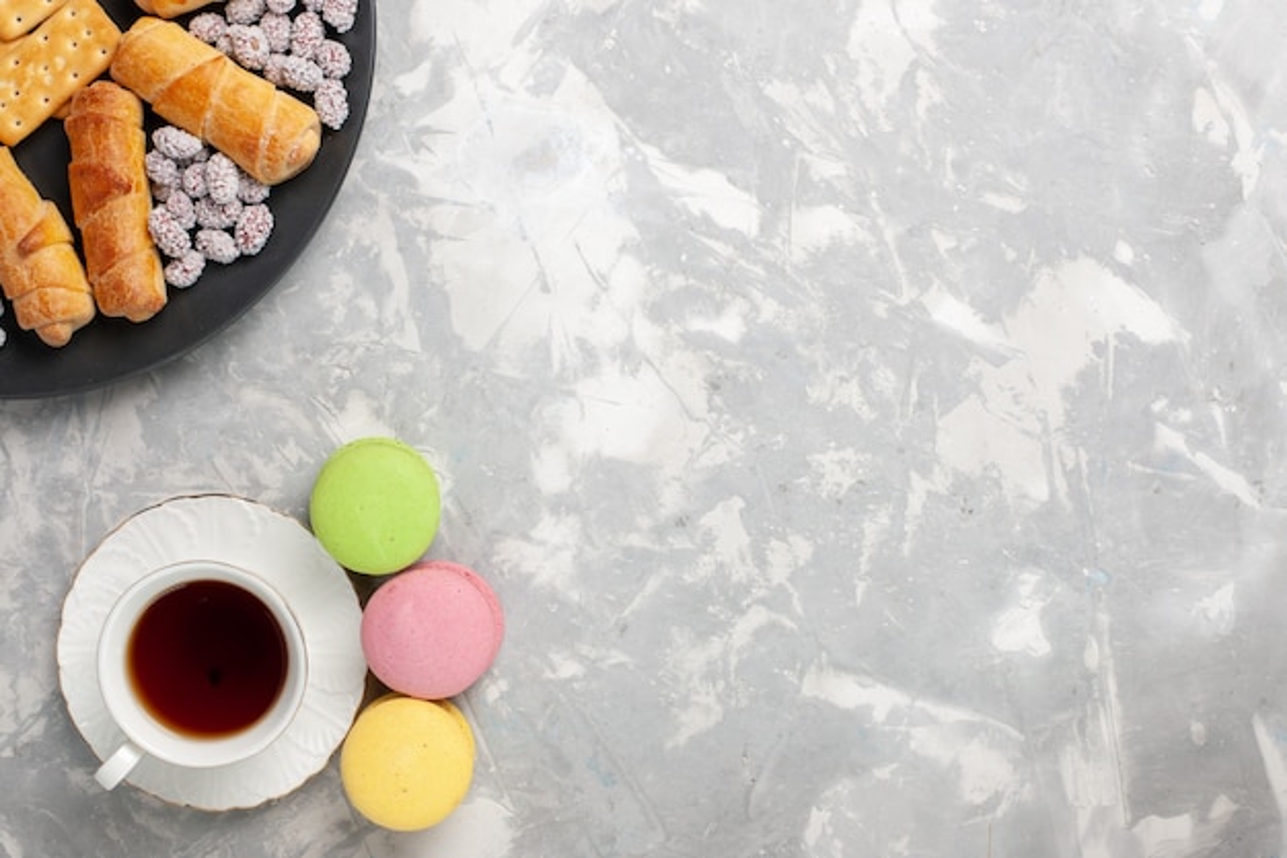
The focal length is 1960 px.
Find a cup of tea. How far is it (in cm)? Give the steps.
Location: (198, 667)
Edges: (95, 778), (272, 587)
Size in the image = √((272 − 95)² + (778 − 587)²) = 260 px
Physical size ≈ 11.2 cm
Distance from the camera = focal length × physical size / size in the image = 1960 × 11.2 / 260 = 84.4 cm
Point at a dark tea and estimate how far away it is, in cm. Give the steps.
Location: (208, 659)
Edges: (132, 632), (284, 684)
Size in the image = √((284 − 132)² + (684 − 632)²) = 161 px
Physical size ≈ 6.9 cm
Distance from the camera = focal length × physical size / size in the image = 1960 × 6.9 / 161 = 84.0 cm
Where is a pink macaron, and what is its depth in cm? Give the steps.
Location: (432, 630)
Edges: (371, 669), (494, 593)
Size in the image = √((494 − 371)² + (669 − 593)²) = 145 px
Physical size ≈ 6.1 cm
Distance from the camera = focal length × physical size / size in the image = 1960 × 6.1 / 145 = 82.5 cm
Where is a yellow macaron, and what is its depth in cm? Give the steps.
Location: (408, 762)
Edges: (364, 815), (451, 704)
Size in the image = √((451 − 364)² + (815 − 704)²) = 141 px
Physical size ≈ 5.9 cm
Distance from the camera = focal length × physical size / size in the image = 1960 × 5.9 / 141 = 82.0 cm
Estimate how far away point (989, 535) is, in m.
0.901
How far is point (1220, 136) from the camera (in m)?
0.905
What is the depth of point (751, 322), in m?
0.890
